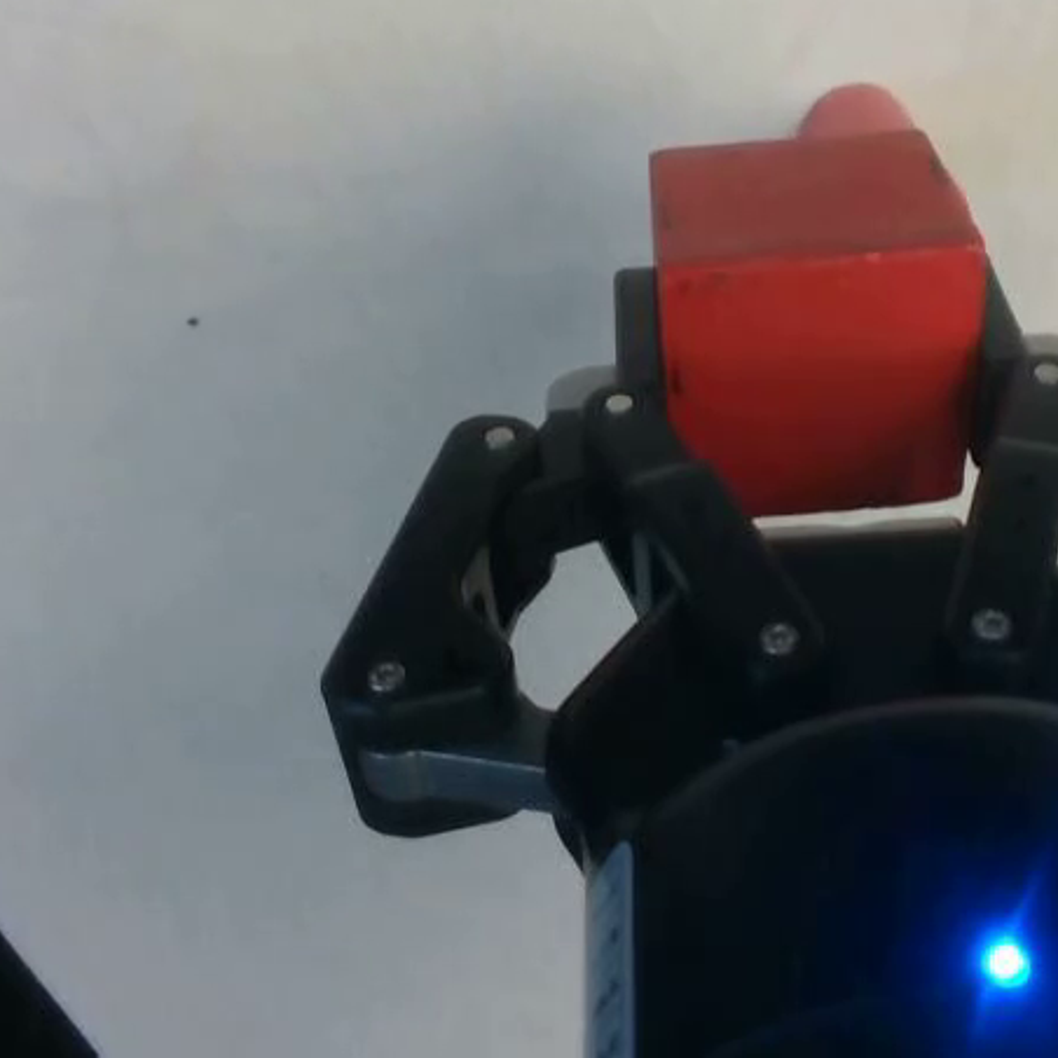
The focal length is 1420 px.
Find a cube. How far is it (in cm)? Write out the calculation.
Location: (818, 317)
Endpoints: (661, 318), (984, 299)
Apparent size = sqrt((984 - 661)^2 + (318 - 299)^2) = 324 px
Actual size ≈ 4.2 cm
Distance from the camera = focal length * actual size / apparent size = 1420 * 4.2 / 324 = 18.4 cm
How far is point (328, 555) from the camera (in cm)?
43.9
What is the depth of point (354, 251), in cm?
38.4
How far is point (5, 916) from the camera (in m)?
0.519
